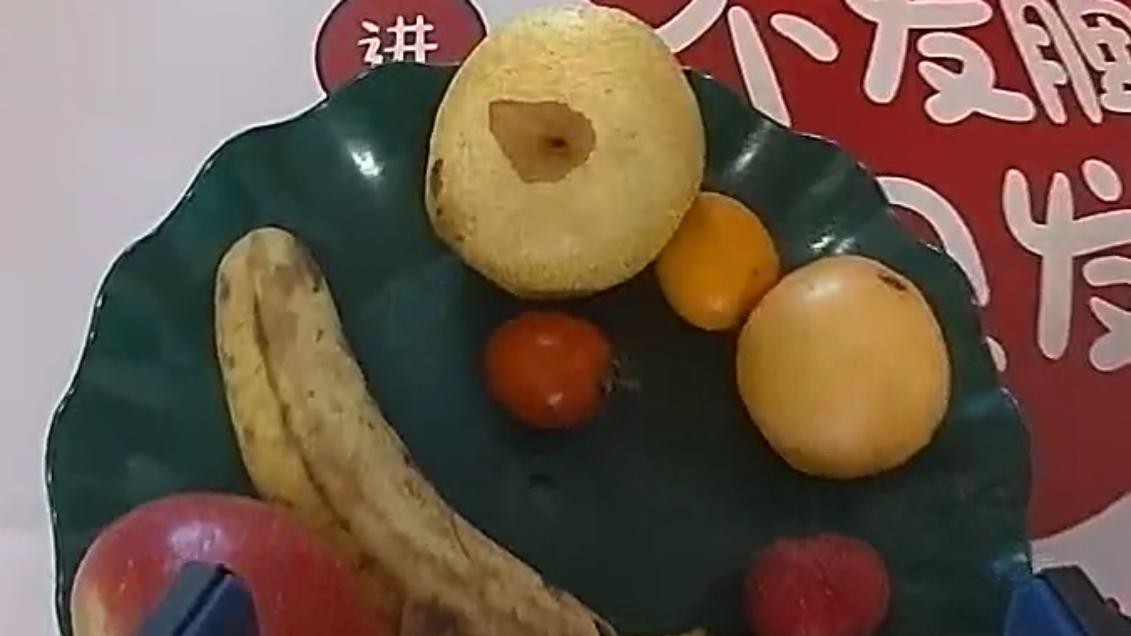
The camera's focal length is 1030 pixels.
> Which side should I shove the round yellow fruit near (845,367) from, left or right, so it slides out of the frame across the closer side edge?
Left.
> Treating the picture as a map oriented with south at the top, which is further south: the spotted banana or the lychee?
The spotted banana.
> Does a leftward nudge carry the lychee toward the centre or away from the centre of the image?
Toward the centre.
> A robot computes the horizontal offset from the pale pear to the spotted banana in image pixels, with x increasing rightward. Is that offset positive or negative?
Negative.
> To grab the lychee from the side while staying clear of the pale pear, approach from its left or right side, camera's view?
Right.
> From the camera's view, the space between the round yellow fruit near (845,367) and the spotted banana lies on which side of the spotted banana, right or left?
Right.
